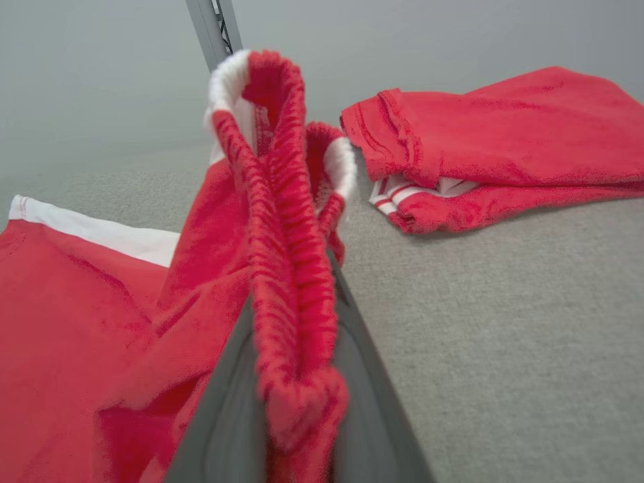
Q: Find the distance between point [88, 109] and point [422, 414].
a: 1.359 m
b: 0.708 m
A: b
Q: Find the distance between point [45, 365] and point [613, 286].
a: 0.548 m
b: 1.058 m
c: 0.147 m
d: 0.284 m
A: d
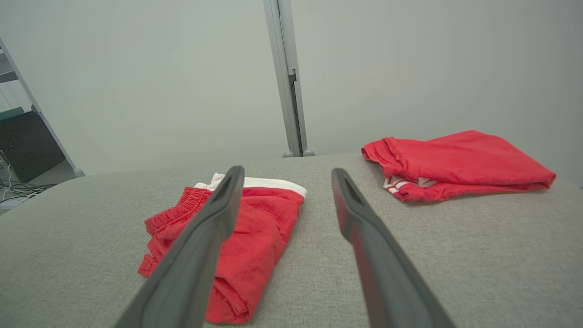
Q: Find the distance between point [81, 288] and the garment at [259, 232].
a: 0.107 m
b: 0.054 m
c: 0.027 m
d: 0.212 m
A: d
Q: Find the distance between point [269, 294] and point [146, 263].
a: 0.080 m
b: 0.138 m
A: b
